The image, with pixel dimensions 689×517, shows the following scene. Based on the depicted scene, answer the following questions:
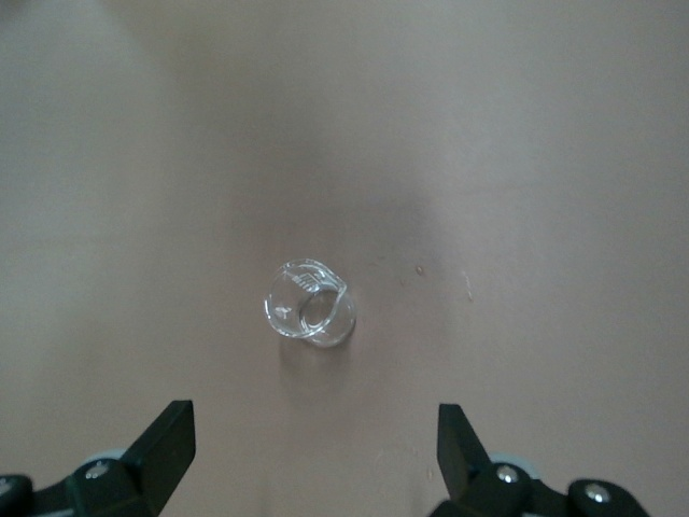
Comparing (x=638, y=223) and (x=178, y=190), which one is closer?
(x=638, y=223)

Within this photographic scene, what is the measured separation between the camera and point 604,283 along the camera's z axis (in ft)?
0.869

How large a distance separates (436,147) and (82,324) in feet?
1.074

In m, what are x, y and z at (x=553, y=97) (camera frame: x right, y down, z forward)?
(0.156, -0.123, 0.313)

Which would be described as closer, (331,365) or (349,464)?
(349,464)

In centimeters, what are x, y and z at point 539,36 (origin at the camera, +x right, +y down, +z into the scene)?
(15.5, -18.1, 33.2)

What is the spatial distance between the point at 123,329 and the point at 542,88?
383 millimetres

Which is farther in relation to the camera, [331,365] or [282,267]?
[282,267]

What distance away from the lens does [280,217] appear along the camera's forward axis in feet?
1.103

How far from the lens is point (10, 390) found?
0.347m

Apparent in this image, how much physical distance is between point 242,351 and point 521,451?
0.197m

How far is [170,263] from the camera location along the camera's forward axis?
0.347m

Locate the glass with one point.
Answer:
(311, 305)

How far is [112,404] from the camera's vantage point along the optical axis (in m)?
0.320

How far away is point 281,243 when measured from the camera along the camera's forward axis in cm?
32.8

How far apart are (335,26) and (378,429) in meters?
0.350

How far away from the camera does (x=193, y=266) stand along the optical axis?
34.1 centimetres

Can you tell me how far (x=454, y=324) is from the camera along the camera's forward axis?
27.9cm
